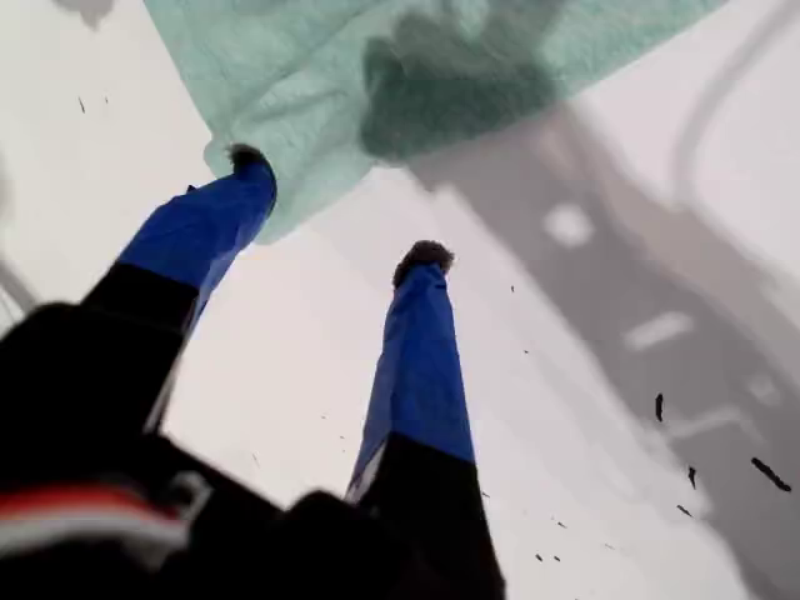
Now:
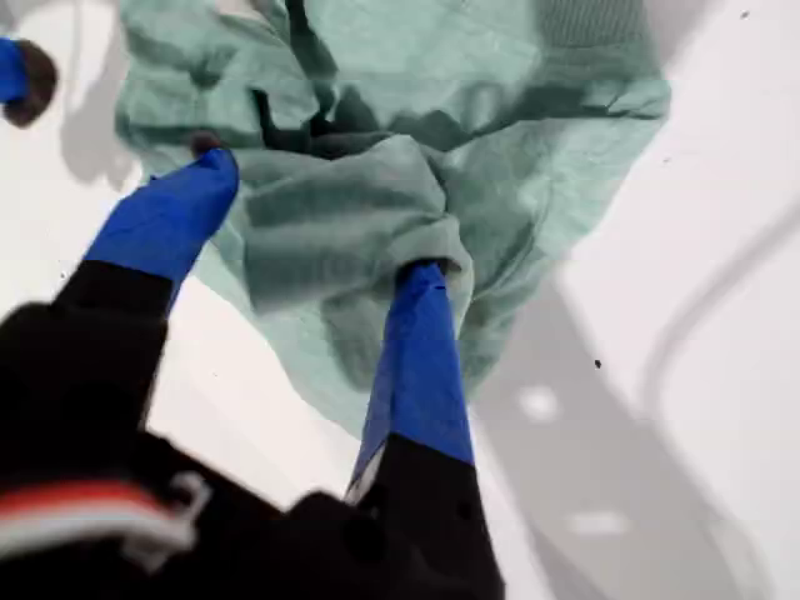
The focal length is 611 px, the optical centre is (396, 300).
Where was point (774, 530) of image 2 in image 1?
out of view
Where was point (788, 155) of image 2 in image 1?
out of view
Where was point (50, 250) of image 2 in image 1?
out of view
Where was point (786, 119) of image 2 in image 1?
out of view
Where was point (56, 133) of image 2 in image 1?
out of view
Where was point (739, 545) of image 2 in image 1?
out of view
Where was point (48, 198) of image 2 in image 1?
out of view
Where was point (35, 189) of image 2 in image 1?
out of view
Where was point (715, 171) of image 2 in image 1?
out of view
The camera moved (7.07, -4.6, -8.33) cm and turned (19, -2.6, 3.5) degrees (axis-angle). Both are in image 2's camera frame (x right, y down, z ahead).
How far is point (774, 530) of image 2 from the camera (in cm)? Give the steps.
Same point in image 1: out of view, so can't triangulate
Estimated depth ≈ 18.6 cm
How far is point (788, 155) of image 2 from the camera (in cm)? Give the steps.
Same point in image 1: out of view, so can't triangulate
Estimated depth ≈ 16.3 cm
